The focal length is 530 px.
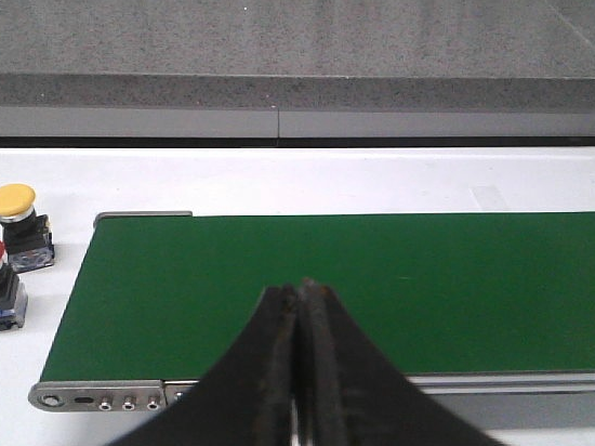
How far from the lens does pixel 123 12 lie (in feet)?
2.23

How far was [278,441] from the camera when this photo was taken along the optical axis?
6.4 centimetres

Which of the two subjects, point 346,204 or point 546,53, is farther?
point 546,53

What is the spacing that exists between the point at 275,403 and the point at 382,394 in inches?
0.58

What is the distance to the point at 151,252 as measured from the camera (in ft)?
1.34

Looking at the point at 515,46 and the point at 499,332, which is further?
the point at 515,46

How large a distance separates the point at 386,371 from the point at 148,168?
55.3 cm

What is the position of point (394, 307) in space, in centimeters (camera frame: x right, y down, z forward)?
(6.8, 5.9, 37.6)

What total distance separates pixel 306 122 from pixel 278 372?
0.56 metres

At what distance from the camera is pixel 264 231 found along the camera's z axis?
1.409 feet

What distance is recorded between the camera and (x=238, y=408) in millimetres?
70

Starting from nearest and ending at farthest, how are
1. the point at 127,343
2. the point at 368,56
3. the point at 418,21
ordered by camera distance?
the point at 127,343
the point at 368,56
the point at 418,21

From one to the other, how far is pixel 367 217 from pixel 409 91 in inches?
8.13

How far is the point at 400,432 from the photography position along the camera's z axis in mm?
65

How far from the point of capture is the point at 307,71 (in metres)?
0.57

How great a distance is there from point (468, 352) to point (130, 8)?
60.0 cm

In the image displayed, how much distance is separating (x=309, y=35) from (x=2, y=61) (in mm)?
347

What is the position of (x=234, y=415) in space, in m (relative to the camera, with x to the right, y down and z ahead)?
(-0.008, 0.024, 0.068)

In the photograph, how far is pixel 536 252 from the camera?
0.42 meters

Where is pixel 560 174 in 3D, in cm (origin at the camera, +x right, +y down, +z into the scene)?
(30.1, -5.5, 60.9)

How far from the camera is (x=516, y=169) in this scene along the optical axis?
614mm

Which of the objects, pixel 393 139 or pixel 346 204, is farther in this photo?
pixel 393 139

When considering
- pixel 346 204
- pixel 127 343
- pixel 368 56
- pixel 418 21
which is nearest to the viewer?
pixel 127 343
